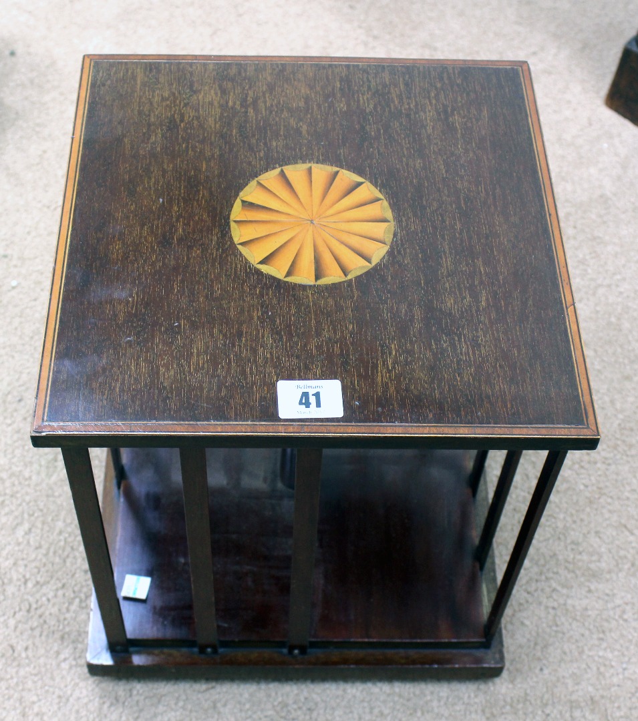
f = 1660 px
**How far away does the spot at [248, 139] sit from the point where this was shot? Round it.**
The spot at [248, 139] sits about 47 in away.

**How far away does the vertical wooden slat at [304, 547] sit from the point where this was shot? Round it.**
The vertical wooden slat at [304, 547] sits about 46 in away.

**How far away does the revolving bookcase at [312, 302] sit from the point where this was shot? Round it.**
The revolving bookcase at [312, 302] sits about 44 in away.

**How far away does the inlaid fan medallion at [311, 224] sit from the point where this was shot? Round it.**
The inlaid fan medallion at [311, 224] sits about 46 in away.

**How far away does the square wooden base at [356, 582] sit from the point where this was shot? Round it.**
The square wooden base at [356, 582] sits about 51 in away.

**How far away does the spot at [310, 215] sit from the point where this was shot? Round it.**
The spot at [310, 215] sits about 46 in away.

